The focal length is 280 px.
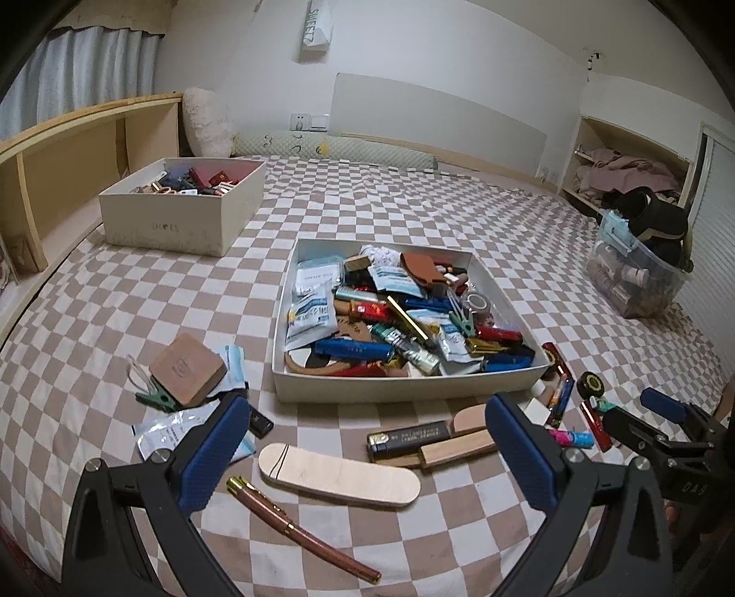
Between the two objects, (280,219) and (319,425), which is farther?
(280,219)

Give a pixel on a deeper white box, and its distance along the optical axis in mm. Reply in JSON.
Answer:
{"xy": [184, 220], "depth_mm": 389}

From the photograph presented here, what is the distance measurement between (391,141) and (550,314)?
1083 millimetres

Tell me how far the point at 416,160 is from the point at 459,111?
38.0cm

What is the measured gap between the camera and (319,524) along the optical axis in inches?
6.83

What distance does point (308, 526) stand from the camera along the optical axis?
17.1cm

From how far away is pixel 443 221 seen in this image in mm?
675

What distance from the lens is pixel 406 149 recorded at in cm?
109.3

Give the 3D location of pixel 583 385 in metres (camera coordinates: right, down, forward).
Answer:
(0.313, 0.102, 0.305)

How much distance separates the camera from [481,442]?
0.766 feet

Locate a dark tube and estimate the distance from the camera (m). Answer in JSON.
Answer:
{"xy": [409, 441], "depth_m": 0.230}

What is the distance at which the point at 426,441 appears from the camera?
0.761 ft

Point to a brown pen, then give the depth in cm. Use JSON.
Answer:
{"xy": [311, 542], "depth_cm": 15.3}

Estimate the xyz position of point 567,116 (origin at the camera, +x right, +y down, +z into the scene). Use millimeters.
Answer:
(1181, -1154, 1008)

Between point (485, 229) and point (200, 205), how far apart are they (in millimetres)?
691

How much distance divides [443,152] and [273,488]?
1.45 meters

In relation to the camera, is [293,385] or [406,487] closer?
[406,487]

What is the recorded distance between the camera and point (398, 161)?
1071 millimetres

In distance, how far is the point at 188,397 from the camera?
216 mm

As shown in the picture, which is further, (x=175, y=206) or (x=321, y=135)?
(x=321, y=135)

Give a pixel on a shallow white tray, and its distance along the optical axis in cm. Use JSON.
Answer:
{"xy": [404, 391], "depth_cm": 26.4}

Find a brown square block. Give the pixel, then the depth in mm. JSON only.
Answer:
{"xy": [186, 370], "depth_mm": 234}

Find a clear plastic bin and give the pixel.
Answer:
(639, 275)
